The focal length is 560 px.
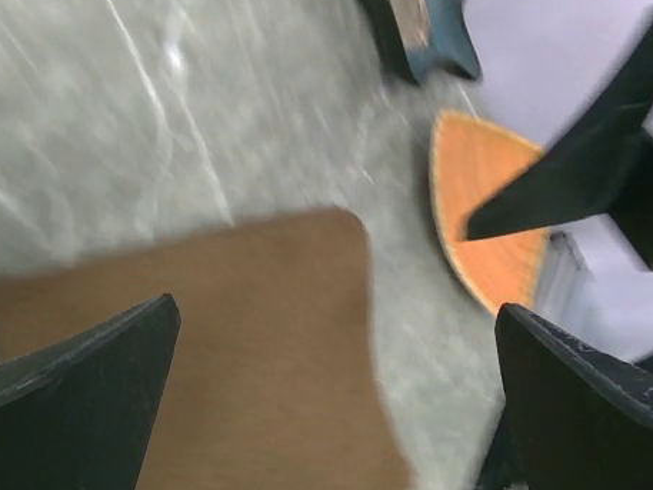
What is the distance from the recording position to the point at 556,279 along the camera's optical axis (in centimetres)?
72.4

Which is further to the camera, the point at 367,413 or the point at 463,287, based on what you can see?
the point at 463,287

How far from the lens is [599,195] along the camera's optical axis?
25.1cm

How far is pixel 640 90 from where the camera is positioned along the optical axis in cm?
21.1

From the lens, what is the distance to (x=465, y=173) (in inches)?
21.47

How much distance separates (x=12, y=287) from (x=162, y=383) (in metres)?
0.166

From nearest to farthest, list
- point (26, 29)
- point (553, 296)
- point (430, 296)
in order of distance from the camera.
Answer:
point (26, 29)
point (430, 296)
point (553, 296)

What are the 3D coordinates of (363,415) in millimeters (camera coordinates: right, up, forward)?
(28, -128, 419)

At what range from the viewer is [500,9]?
62.6 centimetres

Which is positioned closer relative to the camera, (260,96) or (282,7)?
(260,96)

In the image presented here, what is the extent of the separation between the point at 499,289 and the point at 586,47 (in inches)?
11.57

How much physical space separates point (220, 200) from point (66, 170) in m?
0.095

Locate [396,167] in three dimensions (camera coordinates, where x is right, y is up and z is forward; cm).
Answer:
(6.4, 7.0, 50.9)

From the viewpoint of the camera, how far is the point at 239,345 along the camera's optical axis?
1.151 feet

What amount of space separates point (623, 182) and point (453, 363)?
1.010 feet

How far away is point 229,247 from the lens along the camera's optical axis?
36.2 cm

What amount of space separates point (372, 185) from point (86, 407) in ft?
1.294

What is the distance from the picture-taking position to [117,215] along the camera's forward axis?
0.314 metres

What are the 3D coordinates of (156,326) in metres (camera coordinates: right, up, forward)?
(-0.041, -0.020, 0.137)

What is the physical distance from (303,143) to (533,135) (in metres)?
0.399

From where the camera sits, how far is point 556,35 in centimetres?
61.3

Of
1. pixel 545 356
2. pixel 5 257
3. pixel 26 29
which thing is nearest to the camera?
pixel 545 356

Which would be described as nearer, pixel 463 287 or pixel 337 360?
pixel 337 360
